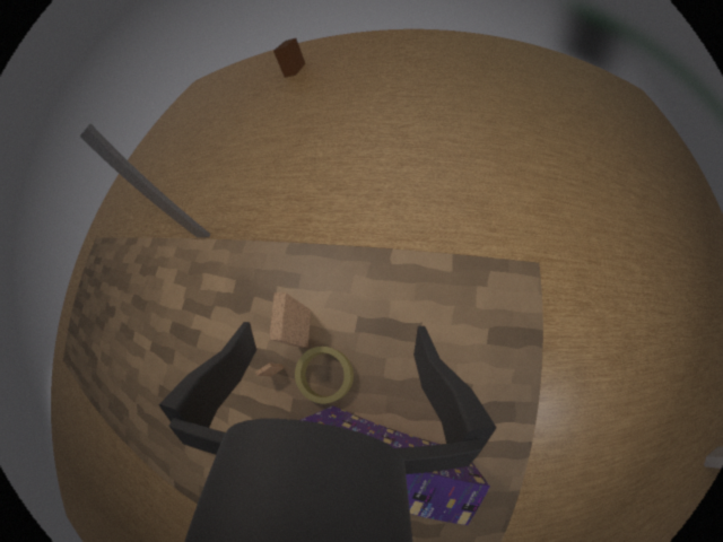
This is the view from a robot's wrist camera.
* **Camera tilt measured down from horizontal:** 66 deg
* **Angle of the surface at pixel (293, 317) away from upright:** 0 deg
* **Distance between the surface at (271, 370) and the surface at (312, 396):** 8.5 centimetres
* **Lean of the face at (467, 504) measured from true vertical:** 90 deg
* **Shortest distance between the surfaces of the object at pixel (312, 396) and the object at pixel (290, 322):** 1.0 centimetres
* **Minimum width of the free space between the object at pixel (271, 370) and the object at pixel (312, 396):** 3.3 centimetres
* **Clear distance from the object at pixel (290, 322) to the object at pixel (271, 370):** 4.5 centimetres
